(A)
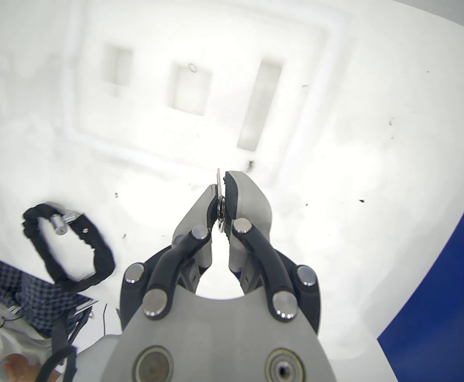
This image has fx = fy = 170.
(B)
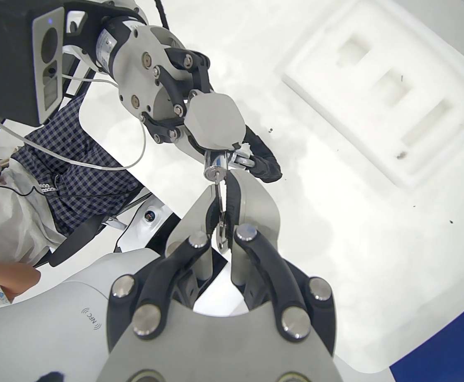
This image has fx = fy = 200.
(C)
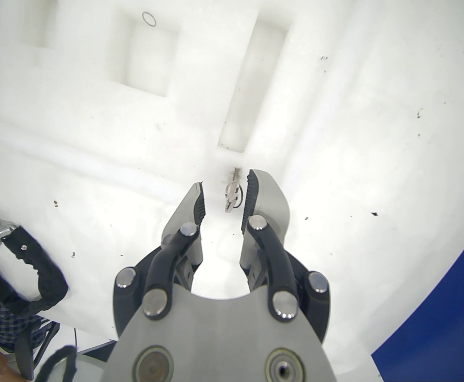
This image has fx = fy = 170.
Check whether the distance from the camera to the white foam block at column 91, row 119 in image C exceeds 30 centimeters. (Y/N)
N.

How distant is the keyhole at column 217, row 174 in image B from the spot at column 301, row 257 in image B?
The distance is about 36 centimeters.

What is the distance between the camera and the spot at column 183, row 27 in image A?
18 centimeters.

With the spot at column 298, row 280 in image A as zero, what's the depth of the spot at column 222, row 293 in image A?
Looks like 26 centimeters.

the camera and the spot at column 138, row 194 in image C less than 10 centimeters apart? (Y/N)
N.

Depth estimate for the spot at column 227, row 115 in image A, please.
20 centimeters, roughly.

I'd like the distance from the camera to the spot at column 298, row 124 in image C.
Roughly 13 centimeters.

